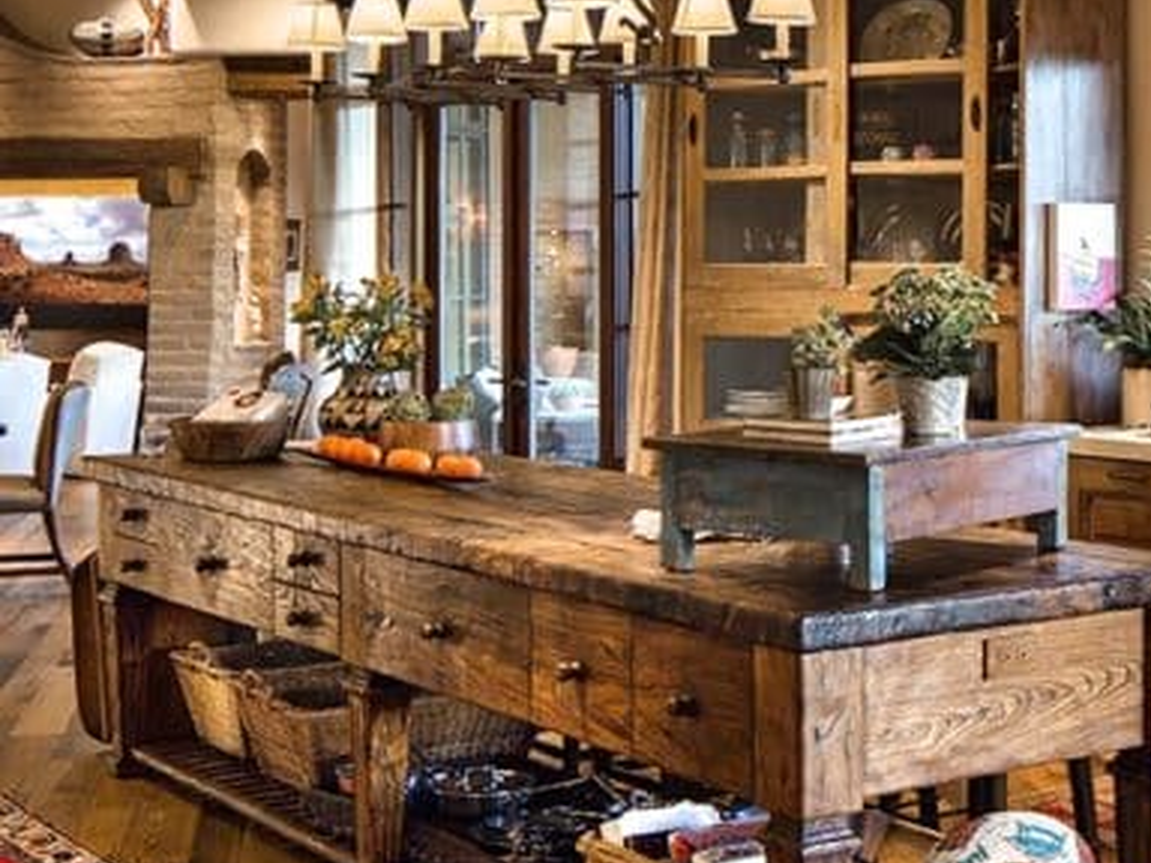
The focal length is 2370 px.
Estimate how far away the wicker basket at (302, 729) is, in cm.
525.6
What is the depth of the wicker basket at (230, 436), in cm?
568.8
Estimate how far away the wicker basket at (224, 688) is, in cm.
573.0
